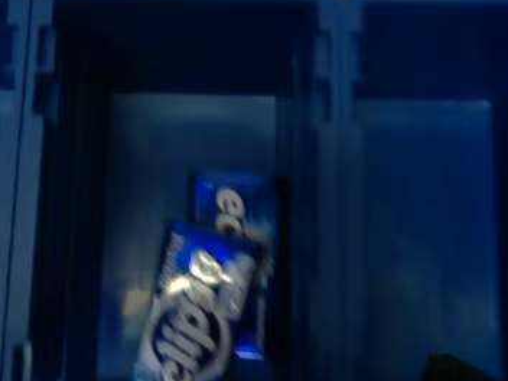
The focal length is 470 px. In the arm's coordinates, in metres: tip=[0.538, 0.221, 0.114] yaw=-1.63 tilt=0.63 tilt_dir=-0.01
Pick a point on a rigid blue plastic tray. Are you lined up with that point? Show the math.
Rigid blue plastic tray: pixel (26, 162)
Going straight down, the gripper lands at: (212, 318)
Gap right in the image: about -0.058 m
Gap up in the image: about 0.049 m
Image right, in the arm's axes = (cos(yaw), sin(yaw)) = (cos(-1.63), sin(-1.63)) = (-0.059, -0.998)
Image up, in the arm's axes = (-sin(yaw), cos(yaw)) = (0.998, -0.059)
Move = gap right * image right + gap up * image up = -0.058 * (-0.059, -0.998) + 0.049 * (0.998, -0.059) = (0.052, 0.055) m
Goal = tip + move = (0.538, 0.221) + (0.052, 0.055) = (0.590, 0.276) m
Distance to move = sqrt(0.052^2 + 0.055^2) = 0.076 m
Lined up (within 0.02 m)? 0.076 >= 0.02, so no
